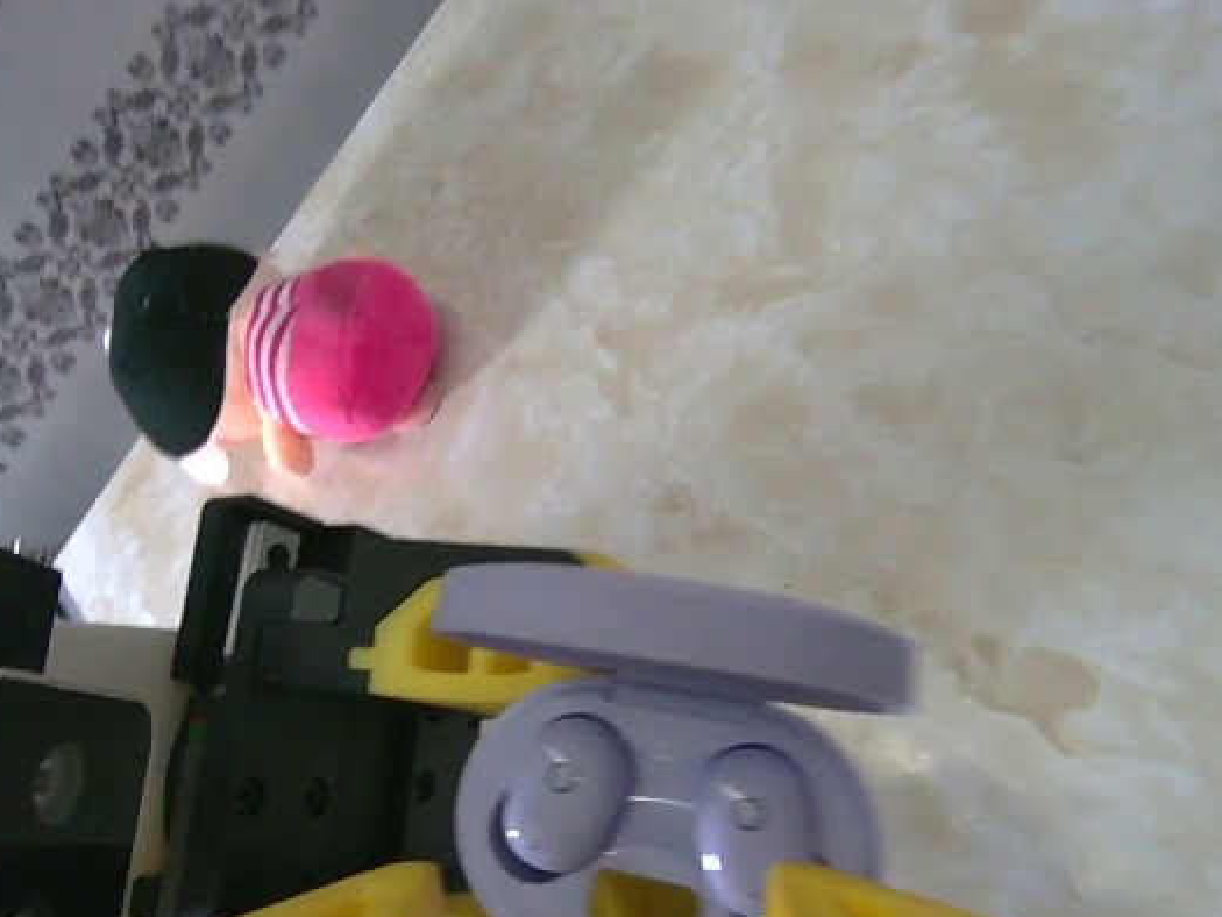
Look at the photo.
Check whether the width of the small pale egg-shaped plastic earbud at x=564, y=804 is under 40 millimeters.

Yes

The small pale egg-shaped plastic earbud at x=564, y=804: how long? [millimeters] Just the number.

22

What depth would a depth sensor at the camera report for the lid at x=741, y=645? [millimeters] Just the number.

93

Estimate the real-world distance between the lid at x=741, y=645 and the small pale egg-shaped plastic earbud at x=564, y=804. [millimeters] Just the number.

44

